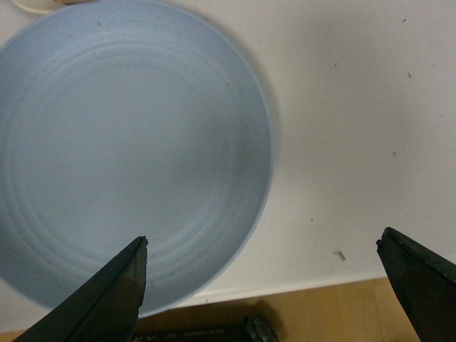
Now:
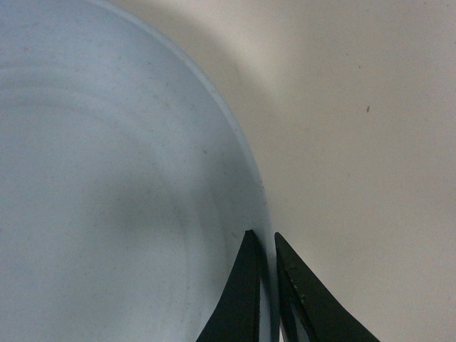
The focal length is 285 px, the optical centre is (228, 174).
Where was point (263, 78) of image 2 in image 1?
[285, 62]
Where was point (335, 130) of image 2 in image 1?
[321, 86]
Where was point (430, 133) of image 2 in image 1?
[369, 88]
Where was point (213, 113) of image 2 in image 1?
[260, 77]
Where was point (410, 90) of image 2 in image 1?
[358, 67]
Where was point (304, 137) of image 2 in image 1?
[305, 89]
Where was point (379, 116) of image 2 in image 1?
[343, 80]
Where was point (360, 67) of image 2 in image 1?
[333, 57]
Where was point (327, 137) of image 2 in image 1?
[316, 90]
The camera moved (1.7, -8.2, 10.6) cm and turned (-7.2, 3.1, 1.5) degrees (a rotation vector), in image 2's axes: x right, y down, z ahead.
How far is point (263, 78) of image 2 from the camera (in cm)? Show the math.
Match in image 1: (285, 62)
Lens distortion: small
Without the rotation = (285, 62) rotated by (7.2, -3.1, -1.5) degrees = (268, 18)
Parallax in y = 18 - 78 = -60 px
Pixels from centre = 18 - 174 = -156 px
Depth = (focal length * move down - pixels from centre * move ahead) / parallax = (285 * (-8.2) - (-156) * 10.6) / (-60) = (-2337 - (-1653.6)) / (-60) = -683.4 / (-60) = 11.4 cm
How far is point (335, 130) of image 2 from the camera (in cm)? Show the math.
Match in image 1: (321, 86)
Lens distortion: small
Without the rotation = (321, 86) rotated by (7.2, -3.1, -1.5) degrees = (305, 44)
Parallax in y = 44 - 130 = -86 px
Pixels from centre = 44 - 174 = -130 px
Depth = (focal length * move down - pixels from centre * move ahead) / parallax = (285 * (-8.2) - (-130) * 10.6) / (-86) = (-2337 - (-1378)) / (-86) = -959 / (-86) = 11.2 cm
